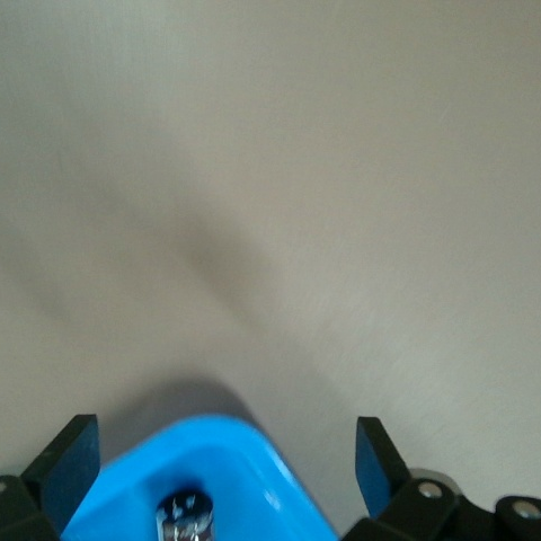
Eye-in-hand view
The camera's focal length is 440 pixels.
Query: Compute the x-y correction (gripper frame, no approach) needed to point the gripper at the capacitor.
Result: Left by 2.6 centimetres and down by 6.3 centimetres
